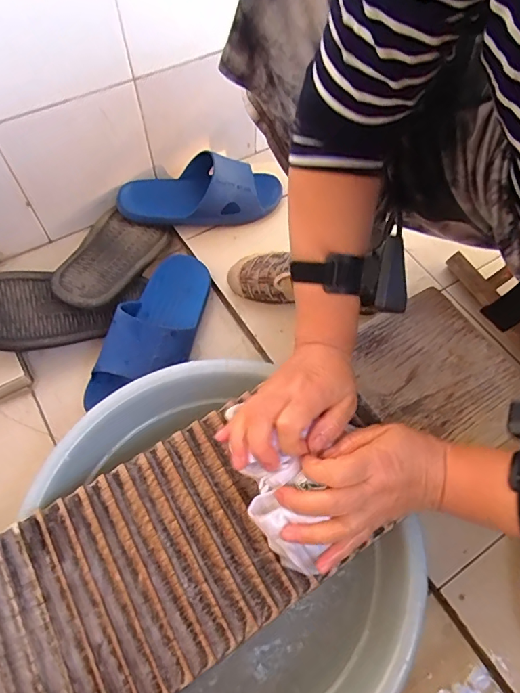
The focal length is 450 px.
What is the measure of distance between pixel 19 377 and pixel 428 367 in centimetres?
53.0

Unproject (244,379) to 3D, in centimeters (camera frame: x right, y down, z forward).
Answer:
(-1.8, 3.9, 52.9)

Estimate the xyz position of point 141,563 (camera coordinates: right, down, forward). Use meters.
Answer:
(-0.101, 0.186, 0.384)

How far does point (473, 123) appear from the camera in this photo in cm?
41.6

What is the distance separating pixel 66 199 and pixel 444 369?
2.035ft

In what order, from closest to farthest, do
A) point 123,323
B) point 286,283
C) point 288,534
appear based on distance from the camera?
point 288,534, point 123,323, point 286,283

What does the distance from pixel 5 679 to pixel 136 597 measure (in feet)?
0.35

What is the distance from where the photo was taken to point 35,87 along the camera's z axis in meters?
0.64

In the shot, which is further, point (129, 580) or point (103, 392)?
point (103, 392)

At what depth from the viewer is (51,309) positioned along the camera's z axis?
621 millimetres

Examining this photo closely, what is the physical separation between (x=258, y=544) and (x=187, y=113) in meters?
0.65

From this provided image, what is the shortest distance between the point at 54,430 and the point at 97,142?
43.0cm

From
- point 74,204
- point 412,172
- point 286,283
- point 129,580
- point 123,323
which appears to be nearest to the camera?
point 129,580

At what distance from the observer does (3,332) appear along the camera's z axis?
59.2cm

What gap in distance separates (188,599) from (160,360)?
297mm

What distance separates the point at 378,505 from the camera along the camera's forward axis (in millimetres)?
343

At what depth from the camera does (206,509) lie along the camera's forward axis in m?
0.41

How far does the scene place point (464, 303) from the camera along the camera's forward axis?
0.70 metres

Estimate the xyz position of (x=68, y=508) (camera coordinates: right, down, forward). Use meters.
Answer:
(-0.174, 0.147, 0.407)

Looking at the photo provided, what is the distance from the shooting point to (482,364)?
49.1cm

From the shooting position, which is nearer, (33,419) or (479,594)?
(479,594)

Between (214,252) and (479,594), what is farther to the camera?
(214,252)

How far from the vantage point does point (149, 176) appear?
0.77 metres
